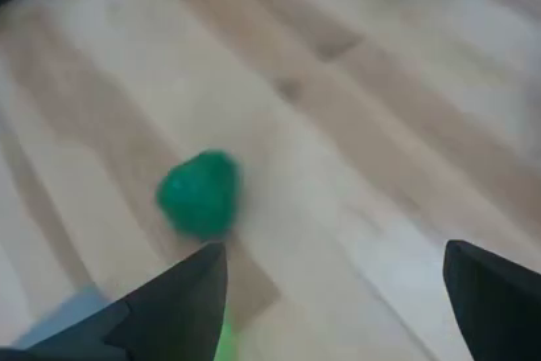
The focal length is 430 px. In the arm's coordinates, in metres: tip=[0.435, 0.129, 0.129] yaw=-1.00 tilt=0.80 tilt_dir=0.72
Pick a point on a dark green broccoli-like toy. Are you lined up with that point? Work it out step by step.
Dark green broccoli-like toy: at (198, 187)
Spot straight below the gripper: (352, 323)
Error right in the image ≈ -0.084 m
Error up in the image ≈ 0.073 m
Image right, in the arm's axes = (cos(yaw), sin(yaw)) = (cos(-1.00), sin(-1.00)) = (0.540, -0.841)
Image up, in the arm's axes = (-sin(yaw), cos(yaw)) = (0.841, 0.540)
Move = error right × image right + error up × image up = -0.084 × (0.540, -0.841) + 0.073 × (0.841, 0.540) = (0.016, 0.110) m
Goal = tip + move = (0.435, 0.129) + (0.016, 0.110) = (0.451, 0.239) m
Length of the move = √(0.016² + 0.110²) = 0.111 m
Lined up (within 0.02 m)? 0.111 ≥ 0.02, so no
